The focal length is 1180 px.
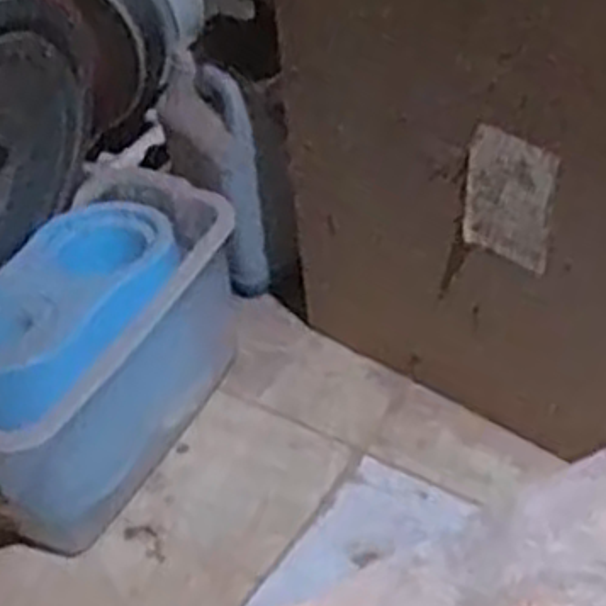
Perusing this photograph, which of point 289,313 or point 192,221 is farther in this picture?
point 289,313

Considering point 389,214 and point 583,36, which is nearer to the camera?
point 583,36

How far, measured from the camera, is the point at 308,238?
1.42 m

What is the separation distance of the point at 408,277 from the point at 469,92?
0.26m

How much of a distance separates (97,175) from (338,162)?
50.3 cm

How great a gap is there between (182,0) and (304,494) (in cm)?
73.4

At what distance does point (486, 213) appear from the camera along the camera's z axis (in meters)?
1.19

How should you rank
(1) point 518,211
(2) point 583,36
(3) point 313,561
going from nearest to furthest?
(2) point 583,36 < (1) point 518,211 < (3) point 313,561

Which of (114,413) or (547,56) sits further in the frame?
(114,413)

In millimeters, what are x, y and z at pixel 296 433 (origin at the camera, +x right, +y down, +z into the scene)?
(-8, 156, 1402)

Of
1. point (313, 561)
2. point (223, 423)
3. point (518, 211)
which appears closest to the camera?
point (518, 211)

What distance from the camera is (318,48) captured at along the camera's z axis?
4.141 feet

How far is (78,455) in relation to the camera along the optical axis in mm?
1299

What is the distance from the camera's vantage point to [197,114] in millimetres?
1466

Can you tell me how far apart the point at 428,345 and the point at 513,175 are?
0.994 ft

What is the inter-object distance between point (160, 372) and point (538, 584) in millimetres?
663

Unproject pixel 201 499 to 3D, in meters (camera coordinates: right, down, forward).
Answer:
(-0.116, 0.224, 1.344)

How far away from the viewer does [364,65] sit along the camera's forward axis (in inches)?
48.27

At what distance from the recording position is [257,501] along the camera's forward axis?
1338 millimetres

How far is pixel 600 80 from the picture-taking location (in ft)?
3.31

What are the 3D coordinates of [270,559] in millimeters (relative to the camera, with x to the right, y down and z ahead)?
(-35, 278, 1278)

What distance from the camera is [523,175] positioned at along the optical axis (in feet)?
3.68

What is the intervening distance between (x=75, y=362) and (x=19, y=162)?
0.26 m
